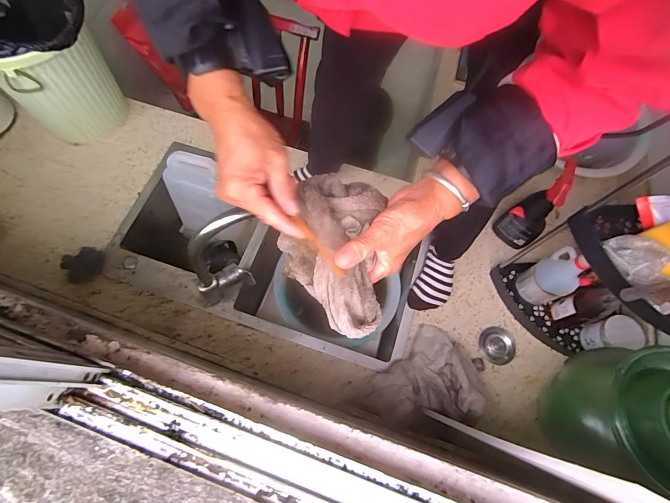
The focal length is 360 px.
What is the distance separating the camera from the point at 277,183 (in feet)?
1.112

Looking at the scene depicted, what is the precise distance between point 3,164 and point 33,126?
0.476ft

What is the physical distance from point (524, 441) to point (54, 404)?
0.785m

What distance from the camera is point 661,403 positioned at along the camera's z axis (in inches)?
20.44

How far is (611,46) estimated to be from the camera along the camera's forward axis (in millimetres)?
202

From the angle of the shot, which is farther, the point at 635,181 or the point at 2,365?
the point at 635,181

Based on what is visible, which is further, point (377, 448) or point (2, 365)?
point (377, 448)

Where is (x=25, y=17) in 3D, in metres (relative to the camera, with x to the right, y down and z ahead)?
(-0.733, -0.554, 0.863)

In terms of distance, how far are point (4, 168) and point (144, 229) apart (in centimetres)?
40.8

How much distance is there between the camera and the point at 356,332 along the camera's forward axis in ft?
1.202

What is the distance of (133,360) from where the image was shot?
0.424 meters

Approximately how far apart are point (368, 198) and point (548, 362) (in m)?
0.688

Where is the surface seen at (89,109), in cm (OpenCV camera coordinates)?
(-62.3, -36.0, 92.7)

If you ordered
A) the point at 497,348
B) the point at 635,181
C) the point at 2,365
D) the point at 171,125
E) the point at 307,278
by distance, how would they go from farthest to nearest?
the point at 171,125
the point at 497,348
the point at 635,181
the point at 307,278
the point at 2,365

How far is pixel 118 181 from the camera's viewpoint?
0.978m

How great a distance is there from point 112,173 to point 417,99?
5.060ft

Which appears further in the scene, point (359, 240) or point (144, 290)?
point (144, 290)

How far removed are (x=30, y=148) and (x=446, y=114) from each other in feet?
3.874

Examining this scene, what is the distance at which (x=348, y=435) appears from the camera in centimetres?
40.2

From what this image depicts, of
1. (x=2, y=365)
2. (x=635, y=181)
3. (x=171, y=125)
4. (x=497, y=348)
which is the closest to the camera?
(x=2, y=365)

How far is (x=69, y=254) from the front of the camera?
891 mm

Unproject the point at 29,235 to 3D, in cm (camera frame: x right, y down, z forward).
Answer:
(-76.6, -4.0, 91.5)

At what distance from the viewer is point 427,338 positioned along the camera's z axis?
80.4 centimetres
